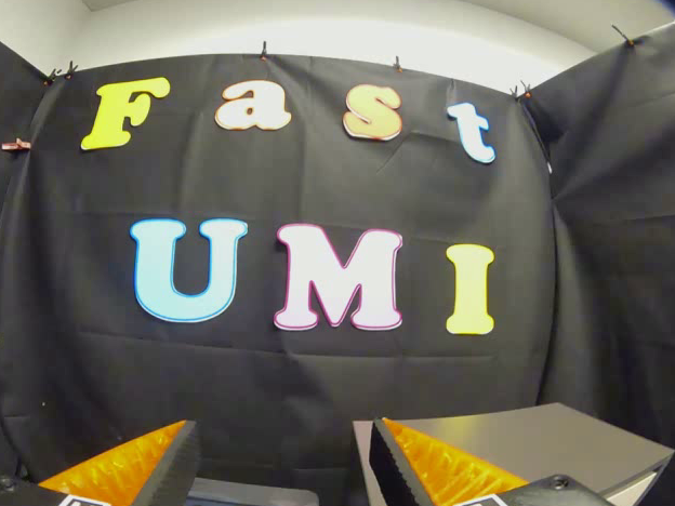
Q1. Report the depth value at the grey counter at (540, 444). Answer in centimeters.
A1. I'd say 32.5 cm.

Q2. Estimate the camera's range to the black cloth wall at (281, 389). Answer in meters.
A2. About 0.826 m from the camera.

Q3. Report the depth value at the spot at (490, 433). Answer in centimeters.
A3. 38.9 cm or so.

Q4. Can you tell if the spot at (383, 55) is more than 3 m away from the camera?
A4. no

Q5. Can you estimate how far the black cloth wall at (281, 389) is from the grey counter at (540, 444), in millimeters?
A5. About 657 mm apart.

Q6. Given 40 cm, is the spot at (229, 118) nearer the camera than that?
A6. no

